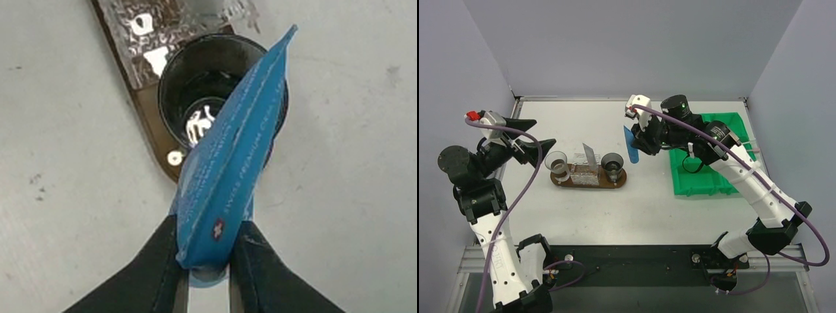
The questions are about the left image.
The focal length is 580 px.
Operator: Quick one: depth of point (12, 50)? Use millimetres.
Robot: 497 millimetres
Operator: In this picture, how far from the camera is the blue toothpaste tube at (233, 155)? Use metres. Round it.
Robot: 0.10 metres
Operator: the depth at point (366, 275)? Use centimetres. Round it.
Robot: 49 centimetres
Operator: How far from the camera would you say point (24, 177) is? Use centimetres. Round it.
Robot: 48 centimetres
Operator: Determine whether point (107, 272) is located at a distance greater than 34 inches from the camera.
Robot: No
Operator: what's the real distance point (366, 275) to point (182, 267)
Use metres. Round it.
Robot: 0.41 metres
